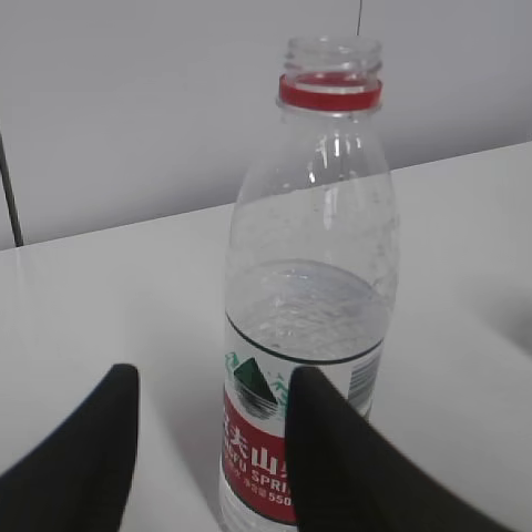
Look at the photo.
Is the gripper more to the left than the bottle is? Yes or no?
yes
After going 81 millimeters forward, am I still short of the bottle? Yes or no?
no
